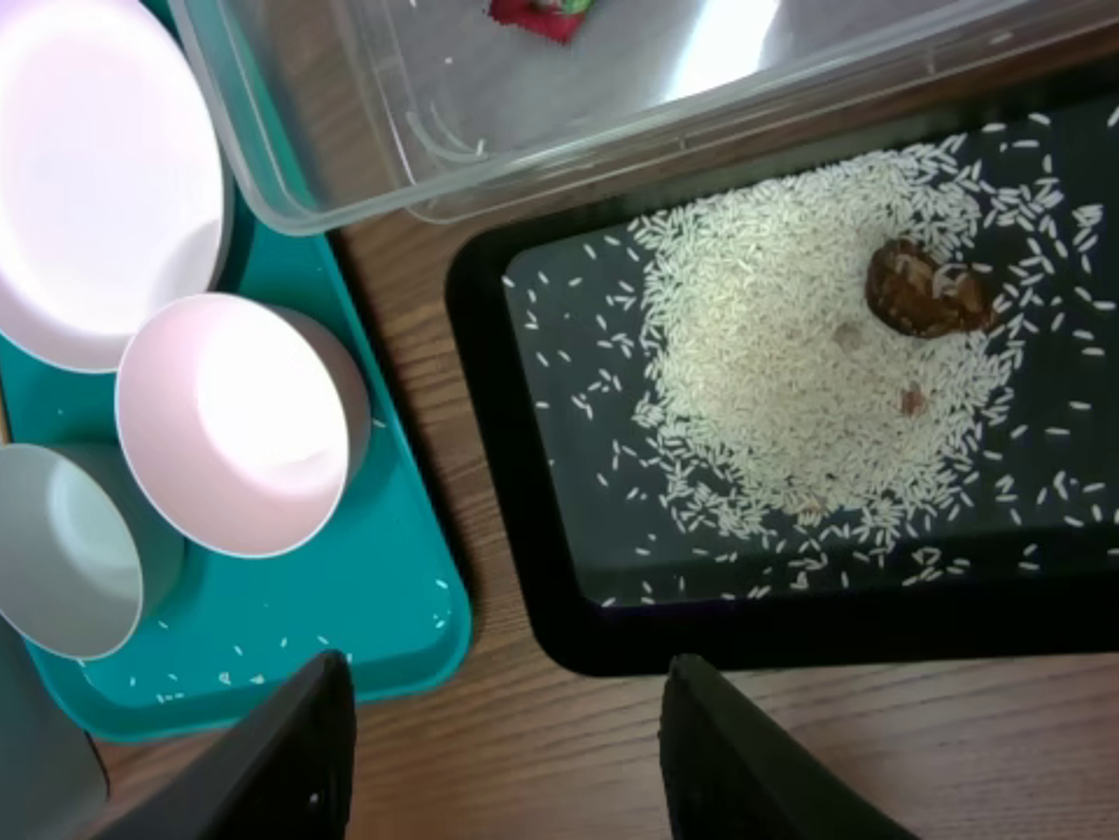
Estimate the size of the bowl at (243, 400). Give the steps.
Physical span ≈ 11.2 cm
Opposite edges: (122, 365), (347, 477)
Span in pixels = √((347 − 122)² + (477 − 365)²) = 251 px
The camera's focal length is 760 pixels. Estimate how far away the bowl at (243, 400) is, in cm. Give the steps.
Distance from the camera = focal length × physical span / span in pixels = 760 × 11.2 / 251 = 33.9 cm
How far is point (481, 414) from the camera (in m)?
0.300
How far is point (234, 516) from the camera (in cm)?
36.6
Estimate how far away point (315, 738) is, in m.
0.079
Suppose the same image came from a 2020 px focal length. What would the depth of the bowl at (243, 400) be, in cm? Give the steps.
Distance from the camera = focal length × physical span / span in pixels = 2020 × 11.2 / 251 = 90.1 cm
